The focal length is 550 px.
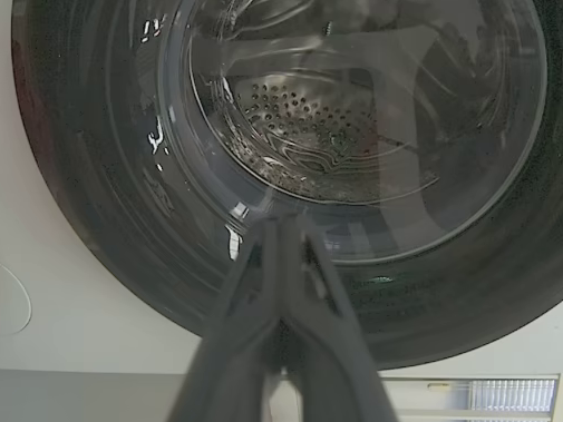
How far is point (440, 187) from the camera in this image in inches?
16.90

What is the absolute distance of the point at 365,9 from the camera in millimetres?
379

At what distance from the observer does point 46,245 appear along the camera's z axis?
487 millimetres

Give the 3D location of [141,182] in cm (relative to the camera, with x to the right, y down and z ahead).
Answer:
(-10.4, -2.1, 40.8)

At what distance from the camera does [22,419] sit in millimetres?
742

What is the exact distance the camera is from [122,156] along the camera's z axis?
39.5 cm

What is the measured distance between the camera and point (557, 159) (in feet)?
1.212

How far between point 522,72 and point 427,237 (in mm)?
144

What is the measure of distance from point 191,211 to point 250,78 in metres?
0.114

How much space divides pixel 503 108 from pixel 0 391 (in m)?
0.652

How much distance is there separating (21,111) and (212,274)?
0.605 feet

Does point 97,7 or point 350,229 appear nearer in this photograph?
point 97,7

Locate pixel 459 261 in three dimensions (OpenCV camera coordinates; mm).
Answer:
(135, 38, 418)

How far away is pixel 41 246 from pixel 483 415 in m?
1.274

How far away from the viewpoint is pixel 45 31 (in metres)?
0.345

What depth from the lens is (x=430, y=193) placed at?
1.423 feet

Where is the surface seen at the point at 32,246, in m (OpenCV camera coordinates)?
(-0.216, 0.031, 0.489)

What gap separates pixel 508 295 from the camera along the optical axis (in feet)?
1.364

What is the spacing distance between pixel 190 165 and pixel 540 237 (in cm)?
26.9
